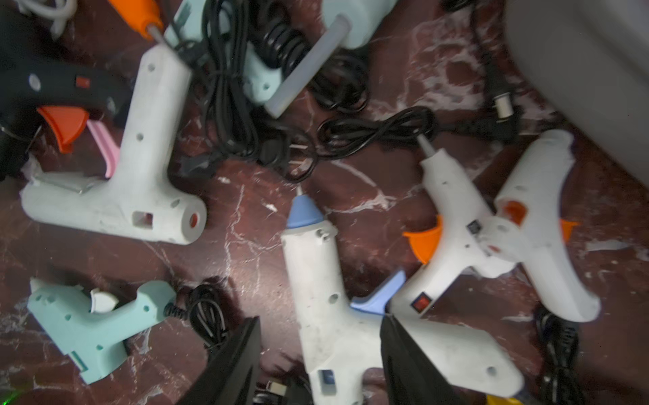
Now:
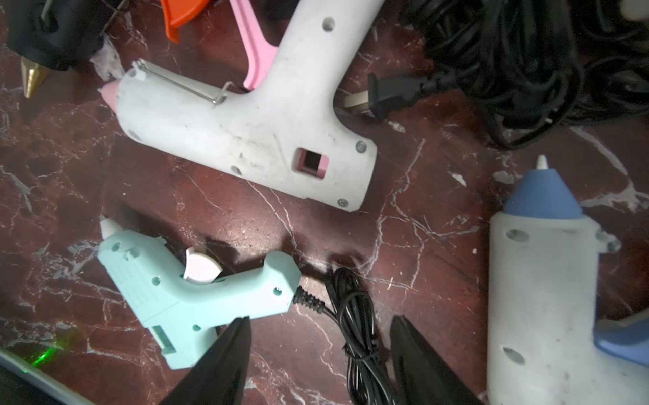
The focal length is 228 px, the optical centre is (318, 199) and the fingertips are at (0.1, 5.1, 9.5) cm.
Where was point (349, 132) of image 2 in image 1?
[175, 193]
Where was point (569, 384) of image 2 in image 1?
[320, 336]
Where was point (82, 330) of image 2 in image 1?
[28, 370]
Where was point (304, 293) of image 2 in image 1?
[173, 307]
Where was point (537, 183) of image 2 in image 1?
[295, 205]
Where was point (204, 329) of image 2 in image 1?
[106, 347]
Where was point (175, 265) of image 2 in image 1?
[85, 304]
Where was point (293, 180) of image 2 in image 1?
[136, 232]
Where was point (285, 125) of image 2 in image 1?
[124, 199]
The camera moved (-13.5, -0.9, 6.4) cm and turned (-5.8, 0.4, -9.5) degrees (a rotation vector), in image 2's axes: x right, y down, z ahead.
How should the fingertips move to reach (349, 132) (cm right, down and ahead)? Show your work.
Same point in image 1: (175, 193)
Lens distortion: small
With the camera's turn undone = (175, 193) rotated by (5.8, -0.4, 9.5) degrees = (176, 146)
Disparity in x = 176 - 349 = -173 px
Pixels from centre = 176 - 318 = -142 px
Depth = (focal length * move right - pixels from centre * move ahead) / disparity = (228 * (-13.5) - (-142) * 6.4) / (-173) = (-3078 - (-908.8)) / (-173) = -2169.2 / (-173) = 12.5 cm
Right of the camera ~ 1.7 cm
Down from the camera ~ -3.4 cm
From the fingertips = (right, down, depth) - fingertips = (1.7, -3.4, 12.5) - (0.1, 5.1, 9.5) = (1.6, -8.5, 3.0) cm
Is that point where the fingertips would close? no
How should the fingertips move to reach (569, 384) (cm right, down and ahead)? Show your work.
Same point in image 1: (320, 336)
Lens distortion: small
With the camera's turn undone = (320, 336) rotated by (5.8, -0.4, 9.5) degrees = (299, 305)
Disparity in x = 299 - 569 = -270 px
Pixels from centre = 299 - 318 = -19 px
Depth = (focal length * move right - pixels from centre * move ahead) / disparity = (228 * (-13.5) - (-19) * 6.4) / (-270) = (-3078 - (-121.6)) / (-270) = -2956.4 / (-270) = 10.9 cm
Right of the camera ~ 12.0 cm
Down from the camera ~ 8.3 cm
From the fingertips = (right, down, depth) - fingertips = (12.0, 8.3, 10.9) - (0.1, 5.1, 9.5) = (11.9, 3.2, 1.4) cm
Is that point where the fingertips would close? no
